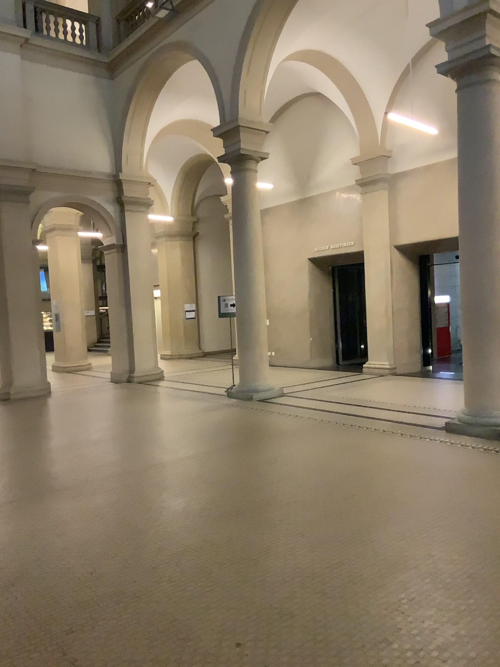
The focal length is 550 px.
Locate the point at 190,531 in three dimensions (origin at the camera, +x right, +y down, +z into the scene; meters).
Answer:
(-0.41, 1.44, 3.87)

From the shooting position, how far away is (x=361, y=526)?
381cm

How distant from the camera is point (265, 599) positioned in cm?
295

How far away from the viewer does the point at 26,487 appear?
4871mm

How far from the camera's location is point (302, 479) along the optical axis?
4.83 meters

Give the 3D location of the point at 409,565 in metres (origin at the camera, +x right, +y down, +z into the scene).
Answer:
(0.94, 1.40, 3.23)

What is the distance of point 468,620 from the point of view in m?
2.68

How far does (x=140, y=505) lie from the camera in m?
4.39

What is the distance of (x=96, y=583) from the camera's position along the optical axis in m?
3.19

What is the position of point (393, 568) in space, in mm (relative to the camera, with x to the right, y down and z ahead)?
(839, 1405, 3211)

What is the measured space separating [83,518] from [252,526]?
1299 mm

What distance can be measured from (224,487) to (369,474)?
1.28m

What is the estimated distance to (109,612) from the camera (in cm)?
289

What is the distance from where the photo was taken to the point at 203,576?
3.22 meters
